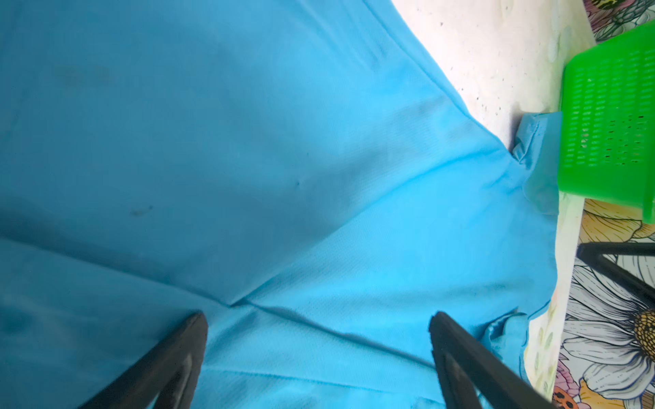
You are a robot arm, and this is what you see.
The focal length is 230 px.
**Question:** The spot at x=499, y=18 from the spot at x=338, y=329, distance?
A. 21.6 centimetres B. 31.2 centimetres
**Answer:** B

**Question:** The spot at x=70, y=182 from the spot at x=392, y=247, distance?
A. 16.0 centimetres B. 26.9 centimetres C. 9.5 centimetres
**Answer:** A

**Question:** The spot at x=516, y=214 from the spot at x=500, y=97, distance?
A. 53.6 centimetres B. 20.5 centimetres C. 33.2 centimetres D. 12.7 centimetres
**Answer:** D

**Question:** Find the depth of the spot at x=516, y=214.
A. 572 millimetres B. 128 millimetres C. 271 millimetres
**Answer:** C

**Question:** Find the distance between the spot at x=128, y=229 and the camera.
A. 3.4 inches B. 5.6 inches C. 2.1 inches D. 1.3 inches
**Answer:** A

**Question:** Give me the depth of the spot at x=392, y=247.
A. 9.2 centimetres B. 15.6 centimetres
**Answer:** B

